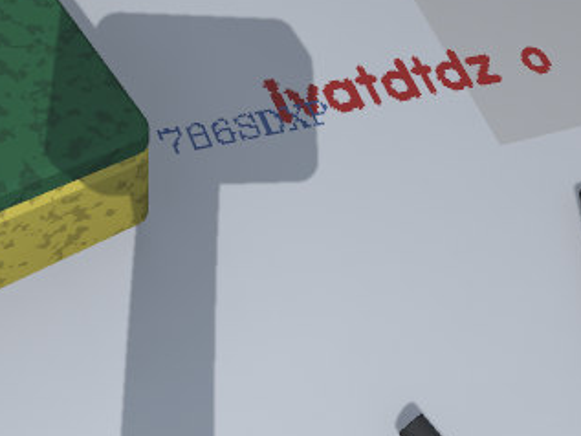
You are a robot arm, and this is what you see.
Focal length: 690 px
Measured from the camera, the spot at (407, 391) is 14 cm away.
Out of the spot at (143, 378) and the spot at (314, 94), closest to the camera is the spot at (143, 378).
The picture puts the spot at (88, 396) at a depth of 13 cm.
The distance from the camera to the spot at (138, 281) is 14 cm.
